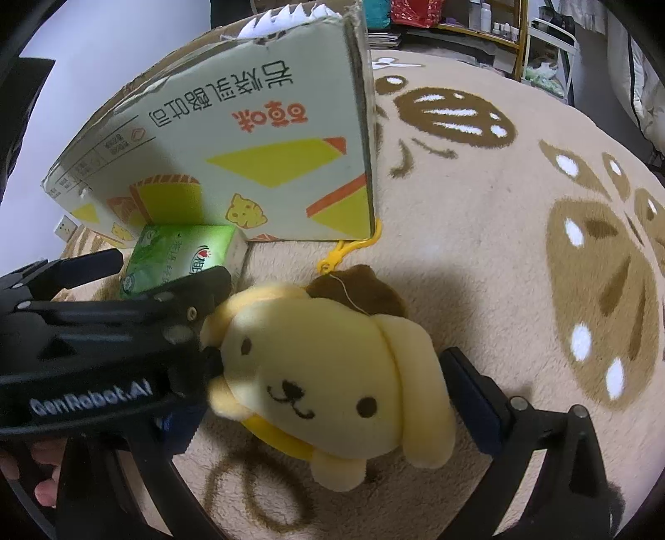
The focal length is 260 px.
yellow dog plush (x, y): <332, 374>
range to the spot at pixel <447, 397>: 2.9 in.
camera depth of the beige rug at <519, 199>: 5.3 in.
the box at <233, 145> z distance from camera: 3.2 in.
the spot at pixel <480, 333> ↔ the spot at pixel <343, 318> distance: 2.8 in.
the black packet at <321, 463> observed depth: Can't see any black packet.
